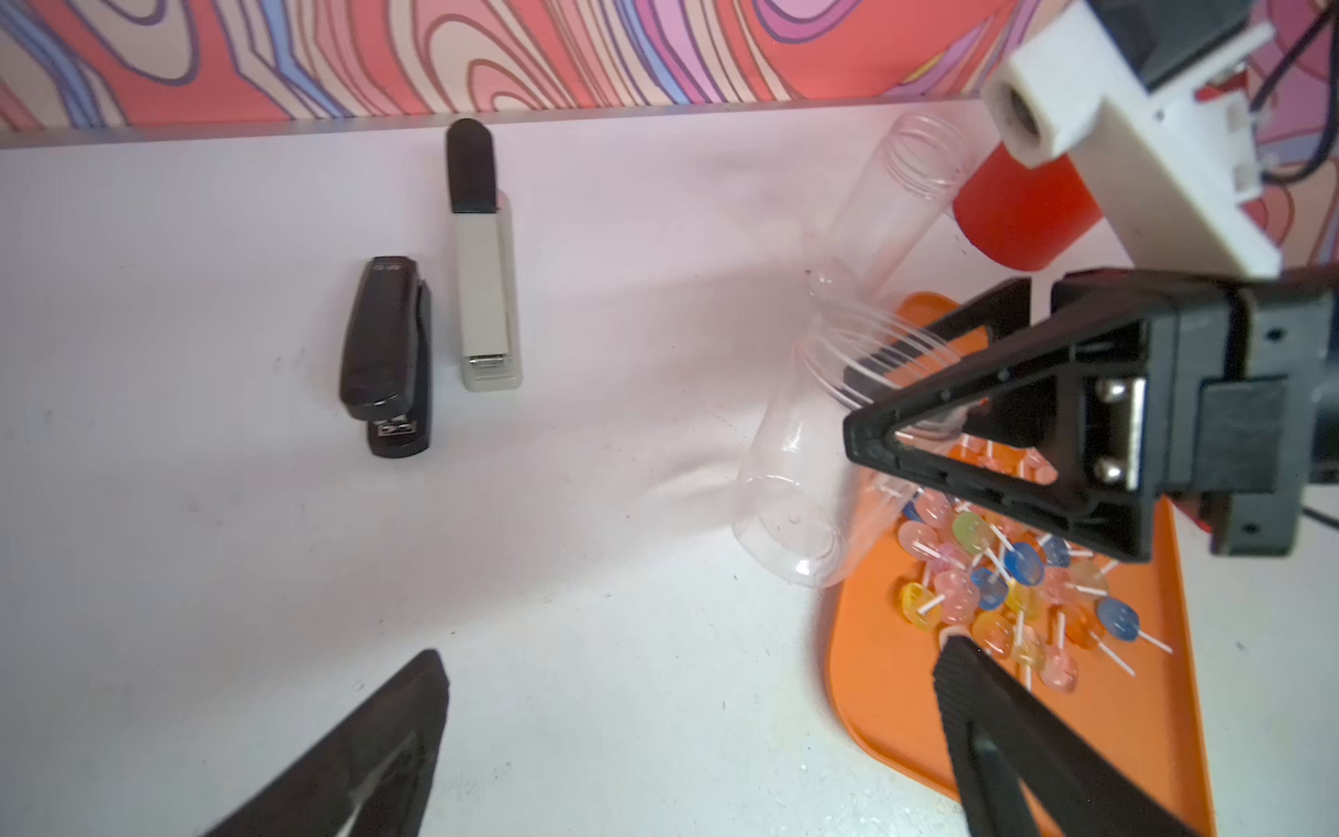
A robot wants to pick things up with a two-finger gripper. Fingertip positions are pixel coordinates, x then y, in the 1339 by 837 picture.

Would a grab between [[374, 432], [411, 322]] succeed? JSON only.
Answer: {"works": false, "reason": "too_narrow"}

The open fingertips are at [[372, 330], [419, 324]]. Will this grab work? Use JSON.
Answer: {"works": false, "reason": "too_narrow"}

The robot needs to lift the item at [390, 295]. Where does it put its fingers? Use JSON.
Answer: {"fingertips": [[338, 356], [448, 348]]}

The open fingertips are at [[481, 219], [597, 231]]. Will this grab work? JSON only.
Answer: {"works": false, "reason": "finger_hits_object"}

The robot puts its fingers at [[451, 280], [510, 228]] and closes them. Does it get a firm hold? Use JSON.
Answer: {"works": false, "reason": "finger_hits_object"}

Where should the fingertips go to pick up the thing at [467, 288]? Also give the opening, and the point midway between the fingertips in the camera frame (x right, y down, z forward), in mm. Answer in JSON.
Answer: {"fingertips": [[440, 261], [525, 259]], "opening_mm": 49, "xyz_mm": [-114, -86, 284]}

